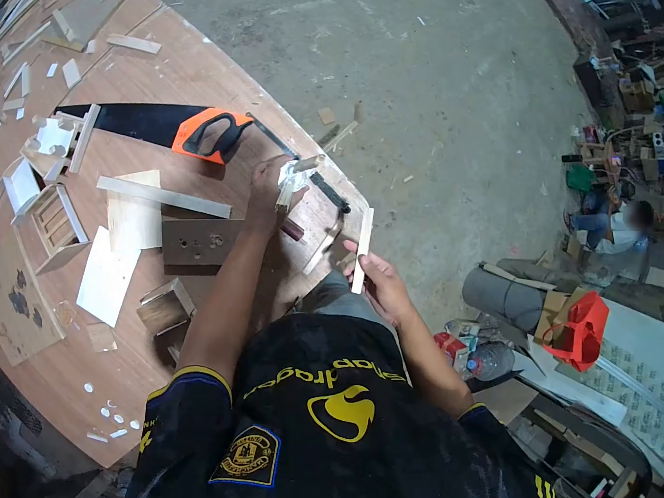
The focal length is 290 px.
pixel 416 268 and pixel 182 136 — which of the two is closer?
pixel 182 136

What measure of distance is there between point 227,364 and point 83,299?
1.610ft

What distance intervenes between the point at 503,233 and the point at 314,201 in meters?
1.734

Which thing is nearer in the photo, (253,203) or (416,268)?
(253,203)

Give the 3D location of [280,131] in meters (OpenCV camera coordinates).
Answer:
(-0.108, -0.256, 0.594)

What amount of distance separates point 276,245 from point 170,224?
237 mm

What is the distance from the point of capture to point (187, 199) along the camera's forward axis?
0.555m

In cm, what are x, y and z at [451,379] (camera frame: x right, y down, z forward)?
(19.8, 20.9, 41.3)

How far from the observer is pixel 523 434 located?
5.742 feet

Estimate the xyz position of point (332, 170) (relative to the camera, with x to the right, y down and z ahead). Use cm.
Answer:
(0.3, -17.6, 64.0)

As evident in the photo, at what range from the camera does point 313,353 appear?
43.8 cm

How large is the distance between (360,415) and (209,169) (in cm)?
54.4

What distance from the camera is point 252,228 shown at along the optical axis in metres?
0.491

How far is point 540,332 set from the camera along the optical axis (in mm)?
1123

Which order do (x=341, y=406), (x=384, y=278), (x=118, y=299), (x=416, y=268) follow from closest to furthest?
(x=341, y=406) < (x=384, y=278) < (x=118, y=299) < (x=416, y=268)

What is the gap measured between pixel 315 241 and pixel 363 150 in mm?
988

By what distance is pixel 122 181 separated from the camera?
1.664 feet

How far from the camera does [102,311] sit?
0.525 m

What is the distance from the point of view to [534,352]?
1716 millimetres

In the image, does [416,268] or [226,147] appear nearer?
[226,147]

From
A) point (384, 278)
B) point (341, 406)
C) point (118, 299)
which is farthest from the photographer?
point (118, 299)

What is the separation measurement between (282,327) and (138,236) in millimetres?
366

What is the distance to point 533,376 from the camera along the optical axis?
66.68 inches
